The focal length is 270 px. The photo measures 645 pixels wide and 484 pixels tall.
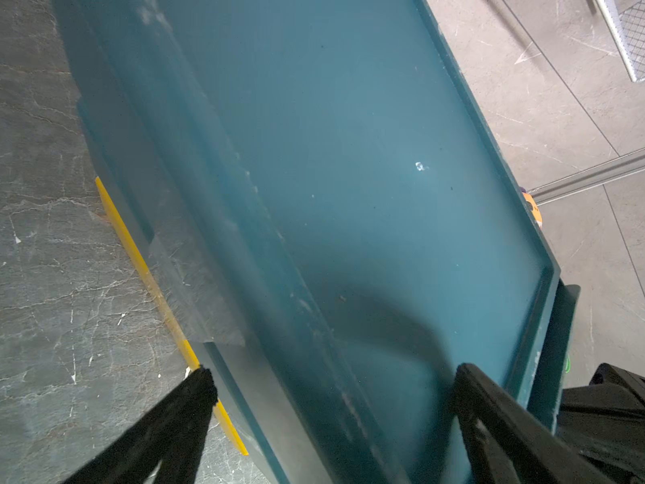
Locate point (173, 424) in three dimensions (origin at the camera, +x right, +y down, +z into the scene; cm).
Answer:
(-4.0, 4.6, 7.7)

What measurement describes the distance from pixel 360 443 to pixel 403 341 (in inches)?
1.49

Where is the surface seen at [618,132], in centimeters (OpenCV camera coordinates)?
(61.9, -21.3, 52.9)

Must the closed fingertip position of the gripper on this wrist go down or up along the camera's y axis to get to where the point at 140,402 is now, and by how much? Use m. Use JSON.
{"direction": "down", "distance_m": 0.071}

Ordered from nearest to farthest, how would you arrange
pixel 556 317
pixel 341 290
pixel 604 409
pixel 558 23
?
pixel 341 290 < pixel 604 409 < pixel 556 317 < pixel 558 23

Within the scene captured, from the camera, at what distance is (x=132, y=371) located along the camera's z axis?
22.7 cm

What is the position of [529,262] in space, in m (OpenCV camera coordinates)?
(0.132, 0.012, 0.167)

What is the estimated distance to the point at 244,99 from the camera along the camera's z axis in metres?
0.074

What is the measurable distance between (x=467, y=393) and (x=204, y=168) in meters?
0.098

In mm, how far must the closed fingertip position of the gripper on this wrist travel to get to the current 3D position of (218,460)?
213

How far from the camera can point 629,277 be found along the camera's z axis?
58.2 cm

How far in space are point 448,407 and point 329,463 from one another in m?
0.056

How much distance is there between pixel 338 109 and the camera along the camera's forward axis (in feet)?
0.319

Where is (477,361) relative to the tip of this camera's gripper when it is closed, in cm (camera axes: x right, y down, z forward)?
(6.1, 0.0, 1.5)

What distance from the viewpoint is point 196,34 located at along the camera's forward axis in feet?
0.229

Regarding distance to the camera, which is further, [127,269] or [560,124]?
[560,124]

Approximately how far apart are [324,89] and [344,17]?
43mm

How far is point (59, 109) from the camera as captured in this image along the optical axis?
0.241 metres

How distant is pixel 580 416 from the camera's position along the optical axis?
13.3 centimetres

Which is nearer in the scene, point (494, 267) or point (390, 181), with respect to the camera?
point (390, 181)

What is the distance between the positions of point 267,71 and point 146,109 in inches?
1.46

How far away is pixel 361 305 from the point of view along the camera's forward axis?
0.286 ft

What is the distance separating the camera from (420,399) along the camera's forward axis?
0.093 metres

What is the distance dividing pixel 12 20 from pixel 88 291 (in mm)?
232

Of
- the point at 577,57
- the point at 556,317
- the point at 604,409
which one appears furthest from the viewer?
the point at 577,57

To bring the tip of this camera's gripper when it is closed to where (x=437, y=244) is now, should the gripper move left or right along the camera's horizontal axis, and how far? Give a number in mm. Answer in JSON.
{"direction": "right", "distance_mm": 45}
